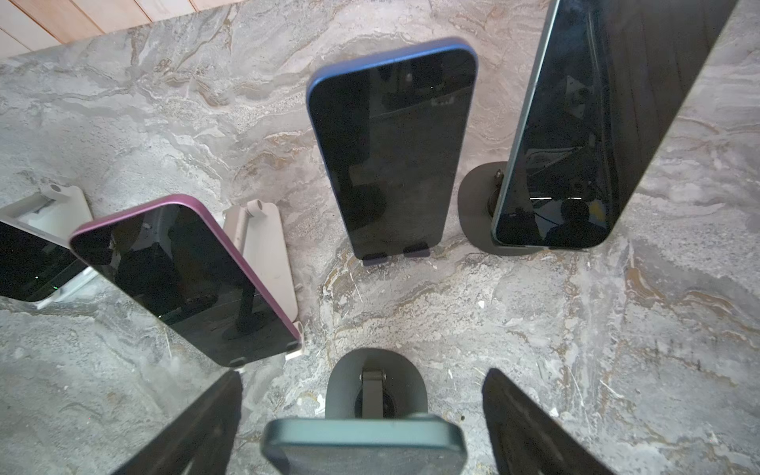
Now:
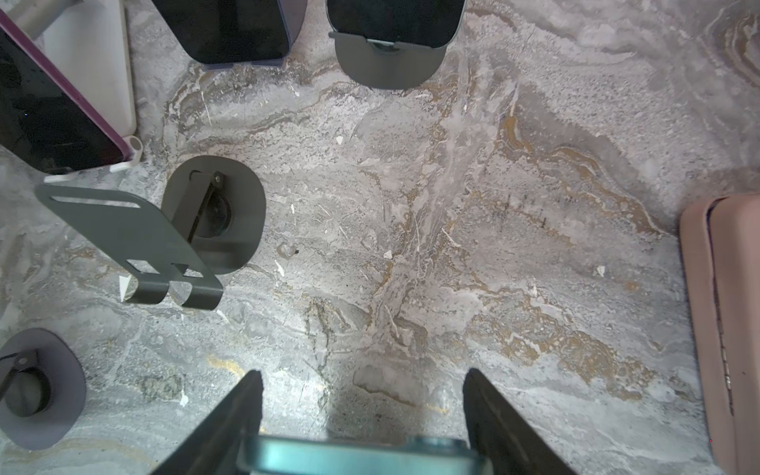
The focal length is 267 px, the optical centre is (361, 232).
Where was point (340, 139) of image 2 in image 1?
[482, 303]
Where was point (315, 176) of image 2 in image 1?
[465, 340]
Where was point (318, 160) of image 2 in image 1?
[465, 325]
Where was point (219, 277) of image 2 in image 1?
hidden
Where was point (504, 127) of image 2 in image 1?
[630, 278]
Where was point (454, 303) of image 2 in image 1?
[635, 460]
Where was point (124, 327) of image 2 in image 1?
out of view
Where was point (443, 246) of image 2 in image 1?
[606, 398]
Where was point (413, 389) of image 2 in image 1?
out of view
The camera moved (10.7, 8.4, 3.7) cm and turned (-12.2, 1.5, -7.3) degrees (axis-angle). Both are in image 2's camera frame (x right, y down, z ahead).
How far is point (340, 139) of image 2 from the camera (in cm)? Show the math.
Same point in image 1: (482, 303)
Lens distortion: small
Without the rotation = (482, 303) rotated by (12.2, -1.5, 7.3) degrees = (463, 258)
Parallax in x = 463 - 340 = 123 px
Pixels from centre = 463 - 361 = 102 px
Depth = (focal length · move right - pixels from centre · move ahead) / parallax = (267 · 10.7 - 102 · 3.7) / 123 = (2856.9 - 377.4) / 123 = 2479.5 / 123 = 20.2 cm
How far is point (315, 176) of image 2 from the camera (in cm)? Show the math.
Same point in image 1: (465, 340)
Lens distortion: small
Without the rotation = (465, 340) rotated by (12.2, -1.5, 7.3) degrees = (441, 288)
Parallax in x = 441 - 315 = 126 px
Pixels from centre = 441 - 361 = 80 px
Depth = (focal length · move right - pixels from centre · move ahead) / parallax = (267 · 10.7 - 80 · 3.7) / 126 = (2856.9 - 296) / 126 = 2560.9 / 126 = 20.3 cm
